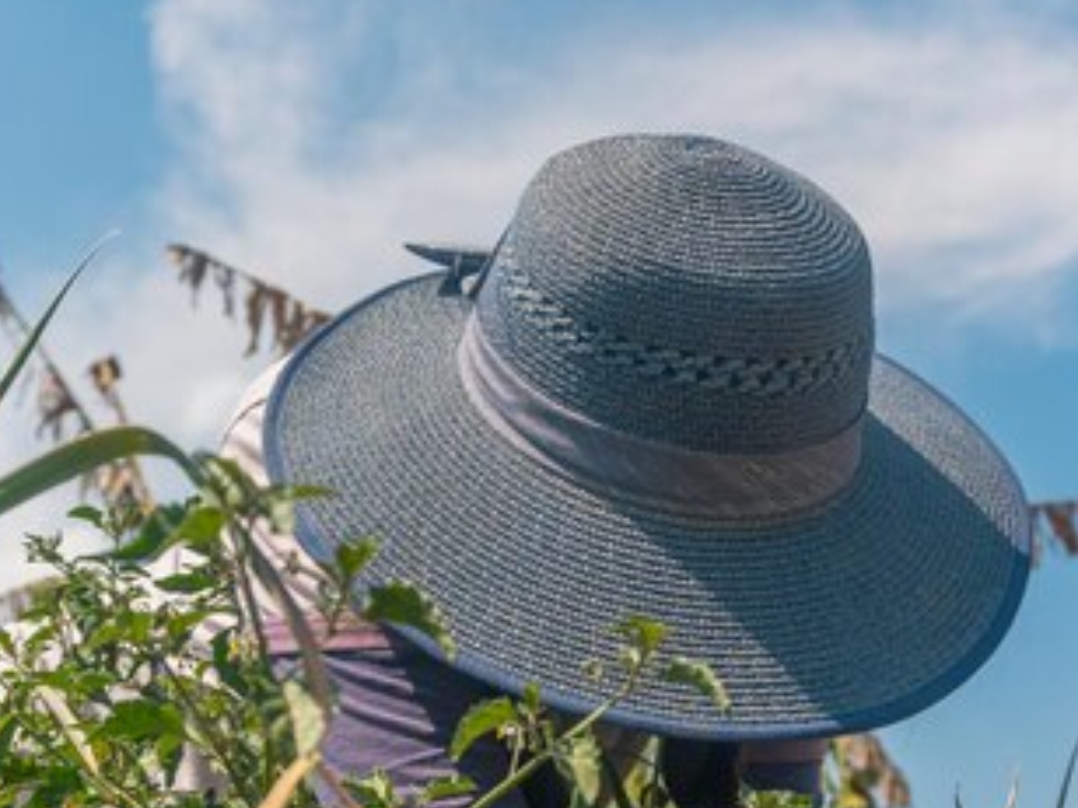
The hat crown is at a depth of 1.76 m.
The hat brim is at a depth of 1.75 m.
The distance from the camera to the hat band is 1.77 m.
